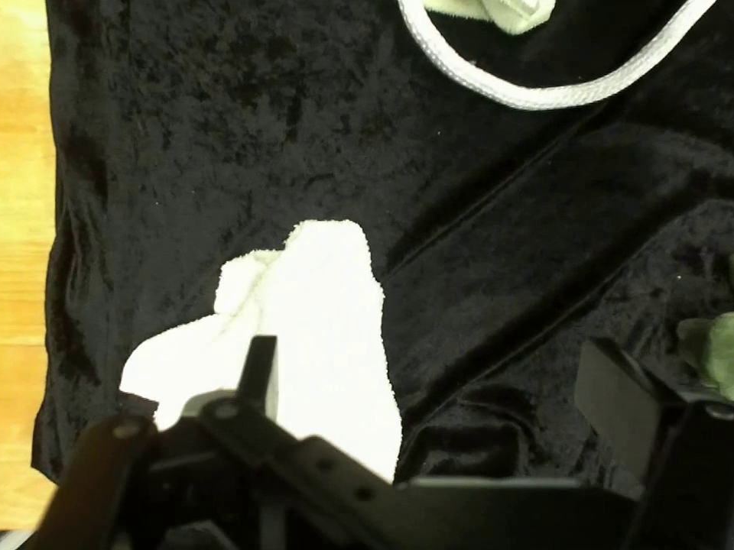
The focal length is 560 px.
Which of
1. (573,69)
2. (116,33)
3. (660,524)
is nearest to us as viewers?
(660,524)

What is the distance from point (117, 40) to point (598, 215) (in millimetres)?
350

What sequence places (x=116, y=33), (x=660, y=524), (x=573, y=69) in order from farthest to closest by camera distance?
(x=573, y=69) > (x=116, y=33) > (x=660, y=524)

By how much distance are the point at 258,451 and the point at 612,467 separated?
0.429 m

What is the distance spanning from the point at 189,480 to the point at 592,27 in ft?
1.287

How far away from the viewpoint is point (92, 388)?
39.7cm

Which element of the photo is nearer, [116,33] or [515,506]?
[515,506]

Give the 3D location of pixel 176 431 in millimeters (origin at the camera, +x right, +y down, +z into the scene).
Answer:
(-39, 32, 113)

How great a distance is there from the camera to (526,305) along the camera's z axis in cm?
42.1

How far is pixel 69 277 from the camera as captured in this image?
0.381 metres

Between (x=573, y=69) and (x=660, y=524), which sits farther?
(x=573, y=69)

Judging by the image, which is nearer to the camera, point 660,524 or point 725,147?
point 660,524

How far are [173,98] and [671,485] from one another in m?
0.367

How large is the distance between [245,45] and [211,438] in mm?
327

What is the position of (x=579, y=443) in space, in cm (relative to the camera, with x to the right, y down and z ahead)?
(16.3, 13.0, 44.6)

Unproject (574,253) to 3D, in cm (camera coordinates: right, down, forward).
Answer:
(14.9, -1.6, 41.7)

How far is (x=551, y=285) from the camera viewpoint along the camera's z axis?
0.420 metres

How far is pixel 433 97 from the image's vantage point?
1.275 ft

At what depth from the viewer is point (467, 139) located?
1.298ft

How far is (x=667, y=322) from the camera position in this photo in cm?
43.3

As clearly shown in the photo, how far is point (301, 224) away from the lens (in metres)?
0.385

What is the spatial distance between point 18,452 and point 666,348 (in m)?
0.493

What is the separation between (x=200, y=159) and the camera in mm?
382
